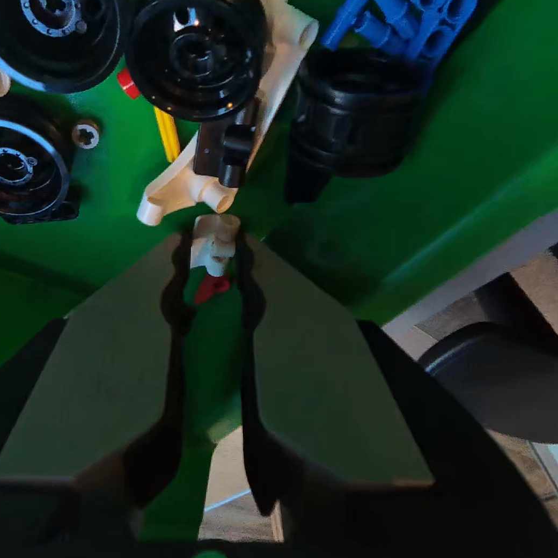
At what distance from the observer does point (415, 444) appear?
0.241 feet

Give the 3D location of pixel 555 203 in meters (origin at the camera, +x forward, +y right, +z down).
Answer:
(0.105, 0.059, -0.017)

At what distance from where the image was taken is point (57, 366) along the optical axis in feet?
0.253

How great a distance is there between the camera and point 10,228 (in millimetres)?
133

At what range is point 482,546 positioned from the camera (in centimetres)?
6.1

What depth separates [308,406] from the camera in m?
0.077

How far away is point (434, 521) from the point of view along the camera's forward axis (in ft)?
0.208

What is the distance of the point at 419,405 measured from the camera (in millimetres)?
81

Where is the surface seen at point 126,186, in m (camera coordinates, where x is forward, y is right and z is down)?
(0.132, -0.050, -0.030)

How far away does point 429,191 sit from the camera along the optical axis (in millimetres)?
115

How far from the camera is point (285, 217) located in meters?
0.152
